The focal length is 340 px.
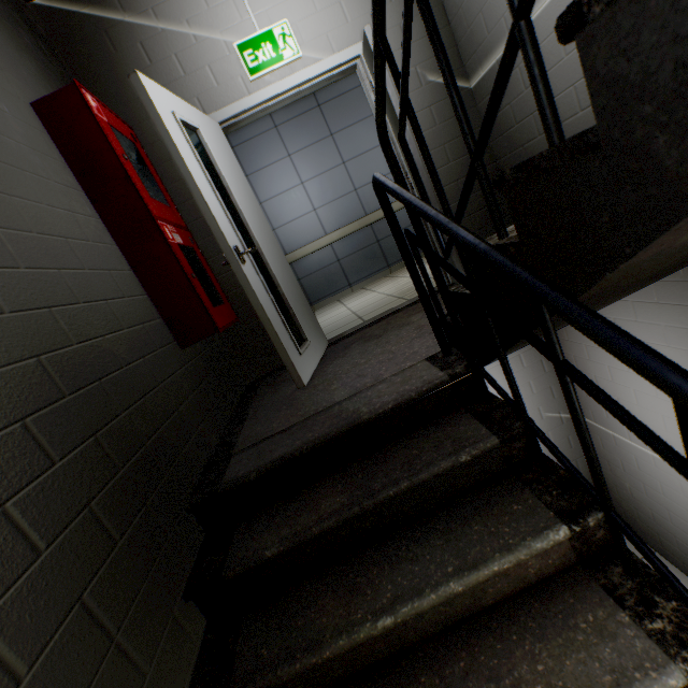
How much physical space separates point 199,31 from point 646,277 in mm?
3504

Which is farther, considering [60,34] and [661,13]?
[60,34]

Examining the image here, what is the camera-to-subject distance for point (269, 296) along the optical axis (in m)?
2.40

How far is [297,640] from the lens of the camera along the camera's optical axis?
1.13m

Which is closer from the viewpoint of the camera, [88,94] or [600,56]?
[600,56]

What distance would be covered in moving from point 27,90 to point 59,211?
0.92 metres

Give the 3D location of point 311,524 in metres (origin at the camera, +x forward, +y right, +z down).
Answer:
(1.35, -0.13, 0.70)

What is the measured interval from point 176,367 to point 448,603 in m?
1.83

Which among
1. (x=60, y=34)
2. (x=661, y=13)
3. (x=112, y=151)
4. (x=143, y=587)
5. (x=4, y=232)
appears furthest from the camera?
(x=60, y=34)

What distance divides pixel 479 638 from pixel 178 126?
2888mm

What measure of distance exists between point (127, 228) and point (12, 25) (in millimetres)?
1513

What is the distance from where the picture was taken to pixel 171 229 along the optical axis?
2.32 m

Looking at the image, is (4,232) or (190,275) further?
(190,275)

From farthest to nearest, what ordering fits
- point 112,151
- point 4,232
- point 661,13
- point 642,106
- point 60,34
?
point 60,34
point 112,151
point 4,232
point 642,106
point 661,13

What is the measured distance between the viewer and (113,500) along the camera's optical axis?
1.21 metres

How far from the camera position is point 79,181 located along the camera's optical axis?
6.68ft

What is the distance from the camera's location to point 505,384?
3.65 meters

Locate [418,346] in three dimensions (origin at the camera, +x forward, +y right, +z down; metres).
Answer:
(2.11, 0.46, 0.02)

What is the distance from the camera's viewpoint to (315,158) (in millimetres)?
5992

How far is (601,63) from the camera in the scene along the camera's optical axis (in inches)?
20.4

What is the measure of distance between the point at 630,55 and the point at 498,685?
4.66ft

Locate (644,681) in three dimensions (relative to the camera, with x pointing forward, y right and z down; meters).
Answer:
(0.83, 0.73, 0.82)

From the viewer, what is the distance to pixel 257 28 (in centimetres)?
276
